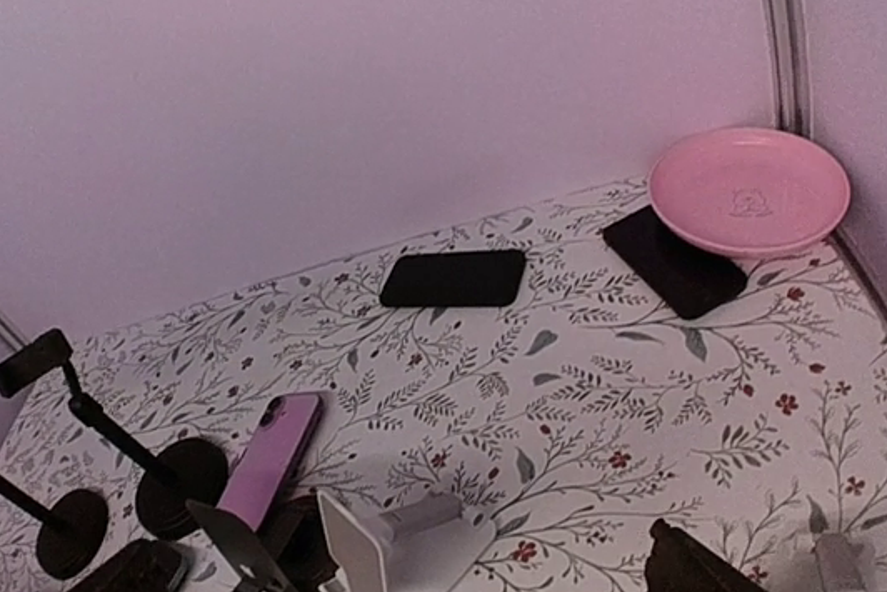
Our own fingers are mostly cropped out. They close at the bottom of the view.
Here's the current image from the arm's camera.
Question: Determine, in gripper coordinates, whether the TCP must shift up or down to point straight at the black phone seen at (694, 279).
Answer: down

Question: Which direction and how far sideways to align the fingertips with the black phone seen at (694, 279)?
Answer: right 24.6 cm

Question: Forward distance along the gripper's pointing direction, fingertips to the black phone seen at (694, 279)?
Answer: 32.8 cm

